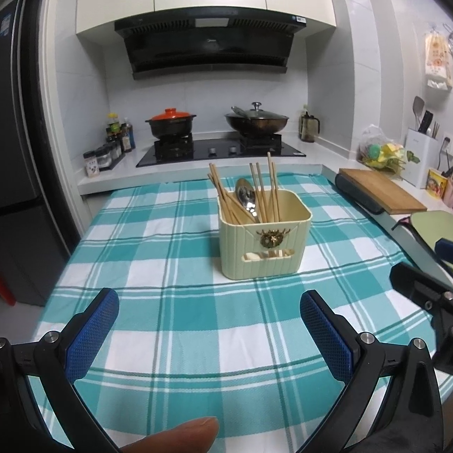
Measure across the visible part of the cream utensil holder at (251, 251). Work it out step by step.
True size ≈ 15.6 cm
Edges: (219, 238), (309, 229)
Size in the image = √((309 − 219)² + (238 − 229)²) = 90 px
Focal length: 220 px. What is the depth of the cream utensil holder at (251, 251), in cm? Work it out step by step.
Distance from the camera = focal length × true size ÷ size in the image = 220 × 15.6 ÷ 90 = 38.1 cm
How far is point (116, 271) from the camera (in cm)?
43.2
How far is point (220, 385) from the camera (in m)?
0.236
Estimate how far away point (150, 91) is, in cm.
106.8
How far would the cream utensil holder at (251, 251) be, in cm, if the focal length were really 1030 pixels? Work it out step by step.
Distance from the camera = focal length × true size ÷ size in the image = 1030 × 15.6 ÷ 90 = 178.5 cm
